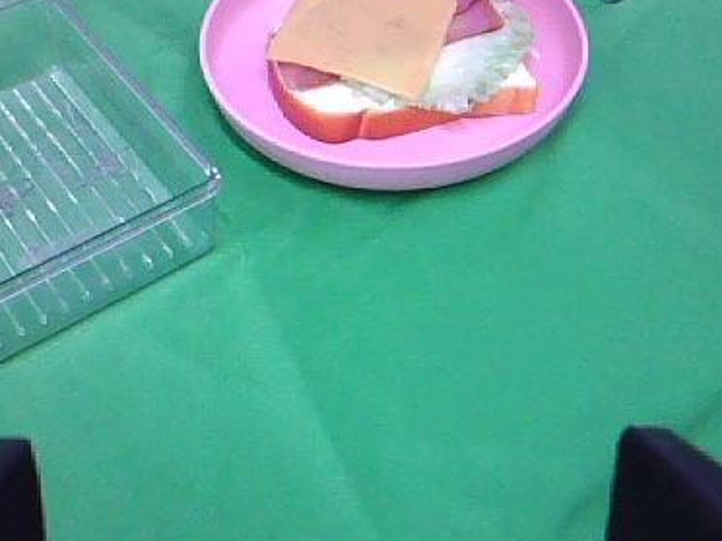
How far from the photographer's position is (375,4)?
53.4cm

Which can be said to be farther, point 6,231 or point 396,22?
point 396,22

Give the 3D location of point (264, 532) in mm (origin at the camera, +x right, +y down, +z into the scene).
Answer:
(-38, 102, 375)

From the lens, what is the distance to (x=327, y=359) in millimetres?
425

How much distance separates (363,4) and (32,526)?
45.8 cm

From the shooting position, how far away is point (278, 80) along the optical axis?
511 mm

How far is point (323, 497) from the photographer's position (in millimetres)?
385

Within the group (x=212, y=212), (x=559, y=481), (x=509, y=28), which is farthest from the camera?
(x=509, y=28)

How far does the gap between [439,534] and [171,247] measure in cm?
17.7

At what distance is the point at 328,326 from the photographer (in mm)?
437

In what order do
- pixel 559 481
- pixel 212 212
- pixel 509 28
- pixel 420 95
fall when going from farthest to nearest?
1. pixel 509 28
2. pixel 420 95
3. pixel 212 212
4. pixel 559 481

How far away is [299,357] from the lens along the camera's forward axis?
426 millimetres

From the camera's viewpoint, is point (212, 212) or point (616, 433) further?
point (212, 212)

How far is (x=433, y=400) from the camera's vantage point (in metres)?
0.413

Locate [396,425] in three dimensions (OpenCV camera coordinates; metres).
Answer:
(0.015, 0.065, 0.406)

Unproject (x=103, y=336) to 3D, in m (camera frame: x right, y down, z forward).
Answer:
(-0.117, 0.030, 0.432)

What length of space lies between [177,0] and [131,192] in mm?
167

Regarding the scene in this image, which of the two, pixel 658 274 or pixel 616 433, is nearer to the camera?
pixel 616 433

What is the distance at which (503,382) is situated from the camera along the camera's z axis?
1.376 ft

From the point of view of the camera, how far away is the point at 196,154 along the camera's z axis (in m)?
0.438

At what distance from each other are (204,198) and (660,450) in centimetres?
33.6

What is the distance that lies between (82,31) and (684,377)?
0.341 meters

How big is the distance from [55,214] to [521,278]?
0.233 metres
